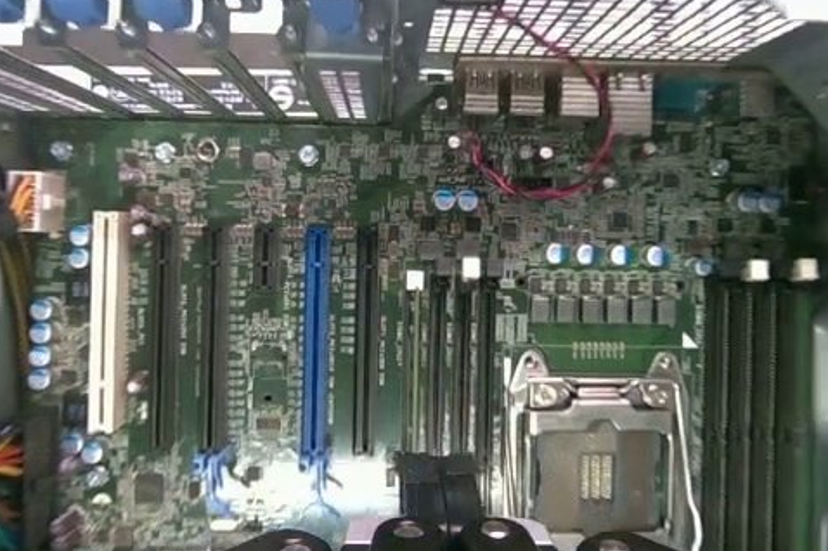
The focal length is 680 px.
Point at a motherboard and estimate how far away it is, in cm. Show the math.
Pixel: (279, 307)
Edges: (32, 368), (794, 310)
Size in the image = sqrt((794 - 32)**2 + (368 - 310)**2) = 764 px
Real size ~ 31.3 cm
Depth = focal length * real size / size in the image = 680 * 31.3 / 764 = 27.9 cm
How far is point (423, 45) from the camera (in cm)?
23.6
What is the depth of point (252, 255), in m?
0.28
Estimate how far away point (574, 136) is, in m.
0.28
